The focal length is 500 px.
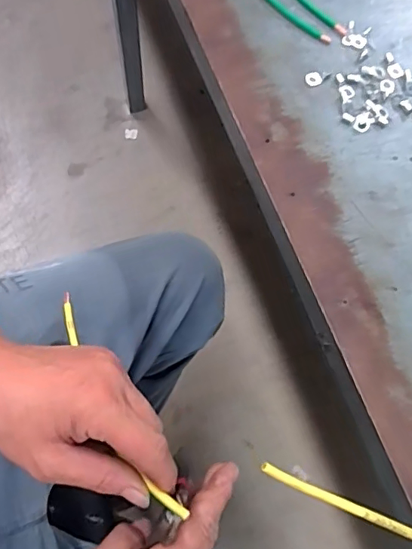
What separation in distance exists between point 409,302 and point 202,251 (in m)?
0.252

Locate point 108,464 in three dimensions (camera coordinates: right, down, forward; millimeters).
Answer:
(-61, 118, 312)

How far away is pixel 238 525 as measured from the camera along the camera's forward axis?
3.099 feet

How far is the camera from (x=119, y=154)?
1172 mm

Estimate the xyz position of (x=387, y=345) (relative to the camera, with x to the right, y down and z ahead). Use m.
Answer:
(0.144, 0.056, 0.408)

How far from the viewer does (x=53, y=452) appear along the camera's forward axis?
298 millimetres

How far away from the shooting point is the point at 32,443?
29.3 cm

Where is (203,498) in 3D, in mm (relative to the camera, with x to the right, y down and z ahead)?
(-2, 152, 344)

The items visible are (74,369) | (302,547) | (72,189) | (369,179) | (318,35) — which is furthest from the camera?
(72,189)

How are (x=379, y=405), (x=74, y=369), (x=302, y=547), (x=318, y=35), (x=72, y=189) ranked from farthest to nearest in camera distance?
(x=72, y=189) > (x=302, y=547) > (x=318, y=35) > (x=379, y=405) > (x=74, y=369)

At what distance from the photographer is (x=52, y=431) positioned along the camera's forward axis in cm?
29.3

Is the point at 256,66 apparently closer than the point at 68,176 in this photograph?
Yes

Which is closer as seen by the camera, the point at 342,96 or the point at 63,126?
the point at 342,96

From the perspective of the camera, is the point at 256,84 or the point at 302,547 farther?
the point at 302,547

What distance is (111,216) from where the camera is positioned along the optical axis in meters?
1.115

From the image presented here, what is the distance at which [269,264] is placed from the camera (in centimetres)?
108.9

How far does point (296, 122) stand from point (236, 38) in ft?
0.368

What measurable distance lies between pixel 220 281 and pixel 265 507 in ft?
1.748

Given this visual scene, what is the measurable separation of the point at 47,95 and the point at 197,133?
15.08 inches

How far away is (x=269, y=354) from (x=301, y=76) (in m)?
0.644

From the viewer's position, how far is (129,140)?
3.886 feet

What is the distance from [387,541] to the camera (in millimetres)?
928

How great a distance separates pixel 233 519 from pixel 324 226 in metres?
0.712
